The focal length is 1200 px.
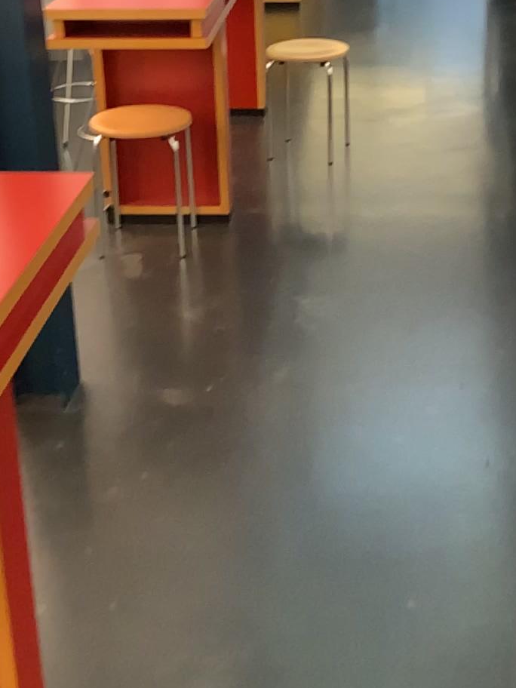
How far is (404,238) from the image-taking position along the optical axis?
416 centimetres

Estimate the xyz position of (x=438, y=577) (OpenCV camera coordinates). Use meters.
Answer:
(0.37, 0.48, 2.54)

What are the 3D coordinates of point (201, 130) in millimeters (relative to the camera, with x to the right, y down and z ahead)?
(-206, -765, 4271)

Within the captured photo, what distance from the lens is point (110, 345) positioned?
3.54 meters

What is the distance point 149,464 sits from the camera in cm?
298

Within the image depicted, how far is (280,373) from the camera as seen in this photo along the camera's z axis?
3361 mm

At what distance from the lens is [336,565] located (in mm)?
2594

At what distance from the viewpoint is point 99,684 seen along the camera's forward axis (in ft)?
7.62

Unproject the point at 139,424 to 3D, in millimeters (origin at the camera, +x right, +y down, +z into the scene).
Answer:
(-304, 202, 3148)

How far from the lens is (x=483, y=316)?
11.8ft

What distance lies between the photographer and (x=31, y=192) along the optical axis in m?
2.09

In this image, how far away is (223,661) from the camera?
2357 mm
